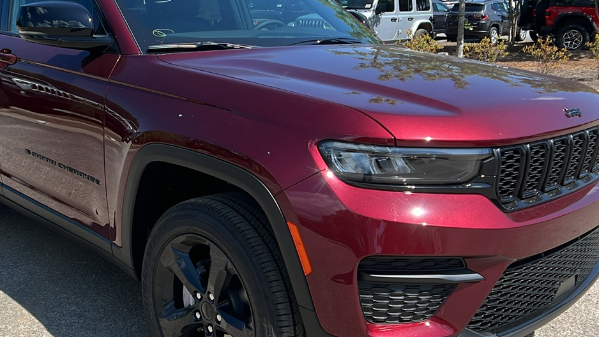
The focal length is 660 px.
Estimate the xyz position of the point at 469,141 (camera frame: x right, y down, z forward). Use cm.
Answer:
(52, -8, 206)

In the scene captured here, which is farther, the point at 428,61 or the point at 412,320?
the point at 428,61

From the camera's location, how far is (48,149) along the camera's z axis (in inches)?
124

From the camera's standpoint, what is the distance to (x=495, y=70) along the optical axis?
2.95 metres

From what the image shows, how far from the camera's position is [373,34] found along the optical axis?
158 inches

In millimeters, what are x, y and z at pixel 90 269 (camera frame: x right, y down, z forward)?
(-1247, 601, 3907)

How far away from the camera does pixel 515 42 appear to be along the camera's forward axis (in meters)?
20.4

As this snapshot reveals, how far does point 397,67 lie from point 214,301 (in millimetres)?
1229

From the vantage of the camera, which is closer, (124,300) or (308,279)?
(308,279)

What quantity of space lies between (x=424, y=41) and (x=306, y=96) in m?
10.6

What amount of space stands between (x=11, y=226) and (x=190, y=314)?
269cm

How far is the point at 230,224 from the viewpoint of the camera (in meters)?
2.24

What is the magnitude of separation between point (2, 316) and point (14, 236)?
1.25 m

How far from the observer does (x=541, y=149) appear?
2262mm

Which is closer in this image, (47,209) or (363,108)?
(363,108)

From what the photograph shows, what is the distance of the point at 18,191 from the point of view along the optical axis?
139 inches

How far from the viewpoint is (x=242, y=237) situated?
2.20 m

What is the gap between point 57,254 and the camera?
4.13 metres

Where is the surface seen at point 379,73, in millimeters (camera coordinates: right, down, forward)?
(315, -376, 2634)

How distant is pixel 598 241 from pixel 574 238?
13.4 inches

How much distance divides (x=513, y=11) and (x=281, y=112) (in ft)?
63.4

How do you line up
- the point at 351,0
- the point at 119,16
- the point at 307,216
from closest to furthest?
1. the point at 307,216
2. the point at 119,16
3. the point at 351,0

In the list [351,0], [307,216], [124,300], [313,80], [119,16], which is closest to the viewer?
[307,216]
